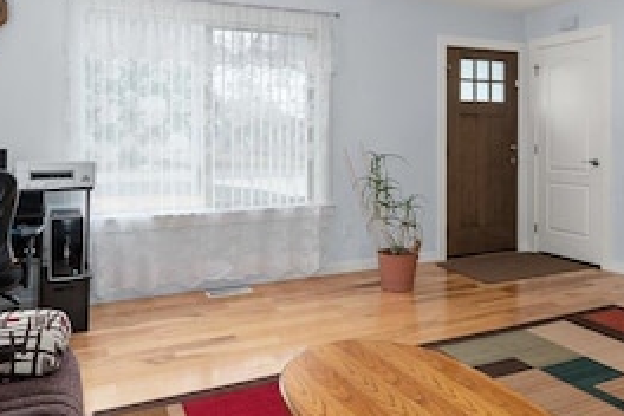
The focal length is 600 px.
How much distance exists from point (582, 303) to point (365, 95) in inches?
88.1

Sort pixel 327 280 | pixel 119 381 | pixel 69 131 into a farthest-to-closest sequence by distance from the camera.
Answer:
pixel 327 280 > pixel 69 131 > pixel 119 381

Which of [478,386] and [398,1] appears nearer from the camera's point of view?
[478,386]

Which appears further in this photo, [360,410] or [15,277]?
[15,277]

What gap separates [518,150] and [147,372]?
399 cm

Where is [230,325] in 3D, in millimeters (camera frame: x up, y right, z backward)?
(-658, -464, -3666)

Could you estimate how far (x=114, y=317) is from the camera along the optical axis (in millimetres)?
3838

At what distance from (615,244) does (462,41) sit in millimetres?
2146

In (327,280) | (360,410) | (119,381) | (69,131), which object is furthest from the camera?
(327,280)

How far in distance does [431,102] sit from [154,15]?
7.96 feet

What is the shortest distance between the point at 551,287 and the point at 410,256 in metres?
1.08

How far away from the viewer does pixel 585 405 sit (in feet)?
8.29

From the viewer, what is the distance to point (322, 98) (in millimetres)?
4592

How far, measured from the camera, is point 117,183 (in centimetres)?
404

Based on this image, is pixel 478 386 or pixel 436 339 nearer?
pixel 478 386

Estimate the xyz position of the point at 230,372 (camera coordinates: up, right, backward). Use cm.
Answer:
(-75, -37, -298)

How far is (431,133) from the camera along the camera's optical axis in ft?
16.8

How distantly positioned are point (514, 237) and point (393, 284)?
189cm

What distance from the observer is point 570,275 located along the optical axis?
4.70 meters

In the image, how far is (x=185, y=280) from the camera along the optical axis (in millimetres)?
4361

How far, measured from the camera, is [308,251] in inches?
186

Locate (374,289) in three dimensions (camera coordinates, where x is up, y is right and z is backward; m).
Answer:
(-0.56, 0.47, -4.42)

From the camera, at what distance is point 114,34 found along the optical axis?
12.8 ft
